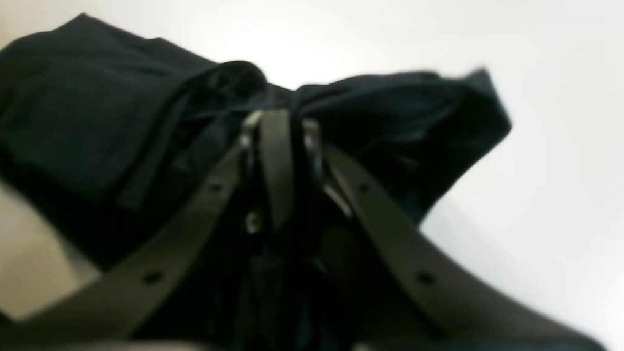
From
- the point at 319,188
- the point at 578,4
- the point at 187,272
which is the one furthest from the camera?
the point at 578,4

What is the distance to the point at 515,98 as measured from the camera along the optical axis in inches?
9.49

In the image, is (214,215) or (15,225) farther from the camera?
(15,225)

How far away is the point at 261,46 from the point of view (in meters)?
0.27

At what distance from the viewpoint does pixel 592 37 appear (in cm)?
25.9

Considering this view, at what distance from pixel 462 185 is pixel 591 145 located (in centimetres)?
9.0

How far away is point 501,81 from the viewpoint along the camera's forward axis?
0.809ft

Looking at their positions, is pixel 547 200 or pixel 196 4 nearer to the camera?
pixel 547 200

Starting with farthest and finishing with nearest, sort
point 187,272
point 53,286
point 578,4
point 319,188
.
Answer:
point 578,4, point 53,286, point 319,188, point 187,272

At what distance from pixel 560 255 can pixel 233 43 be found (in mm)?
265

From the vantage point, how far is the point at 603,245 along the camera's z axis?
20.4 cm

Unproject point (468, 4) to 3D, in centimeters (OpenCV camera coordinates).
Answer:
(12.7, -13.9, 27.4)

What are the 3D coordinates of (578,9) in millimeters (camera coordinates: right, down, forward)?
(209, -131, 269)

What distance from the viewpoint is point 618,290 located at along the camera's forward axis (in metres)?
0.20

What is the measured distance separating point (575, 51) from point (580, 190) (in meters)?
0.11

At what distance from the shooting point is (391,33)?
10.44 inches

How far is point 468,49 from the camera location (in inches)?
10.15

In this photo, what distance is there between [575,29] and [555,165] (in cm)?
12.2

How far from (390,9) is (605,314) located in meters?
0.25

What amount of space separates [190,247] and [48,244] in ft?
0.71

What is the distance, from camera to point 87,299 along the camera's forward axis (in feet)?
0.17

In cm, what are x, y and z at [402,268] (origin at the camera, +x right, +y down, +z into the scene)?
(1.6, 1.7, 6.2)

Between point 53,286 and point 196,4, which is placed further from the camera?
point 196,4
